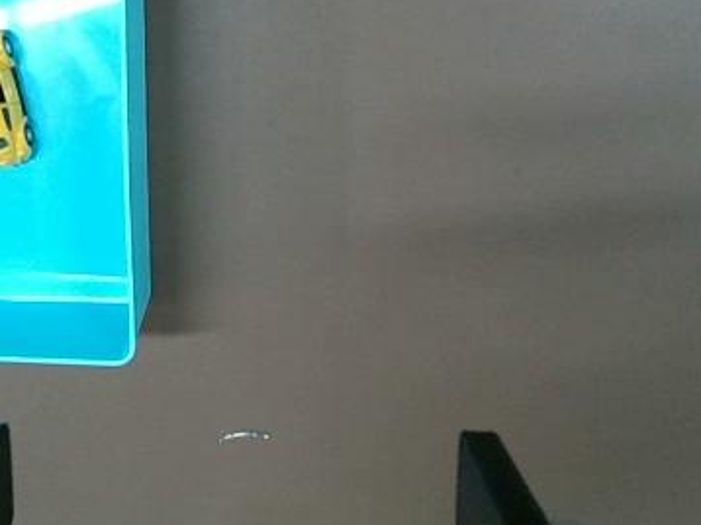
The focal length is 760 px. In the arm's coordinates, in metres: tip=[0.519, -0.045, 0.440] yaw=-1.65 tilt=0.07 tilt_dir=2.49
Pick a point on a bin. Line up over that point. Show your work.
Bin: pixel (136, 138)
Spot straight below the gripper: (292, 183)
Offset right in the picture ≈ -0.111 m
Offset up in the picture ≈ 0.042 m
Picture right, in the arm's axes = (cos(yaw), sin(yaw)) = (cos(-1.65), sin(-1.65)) = (-0.079, -0.997)
Picture up, in the arm's axes = (-sin(yaw), cos(yaw)) = (0.997, -0.079)
Move = offset right * picture right + offset up * picture up = -0.111 * (-0.079, -0.997) + 0.042 * (0.997, -0.079) = (0.051, 0.107) m
Goal = tip + move = (0.519, -0.045) + (0.051, 0.107) = (0.570, 0.062) m
Distance to move = sqrt(0.051^2 + 0.107^2) = 0.119 m
Lined up to begin with (within 0.02 m)? 0.119 >= 0.02, so no
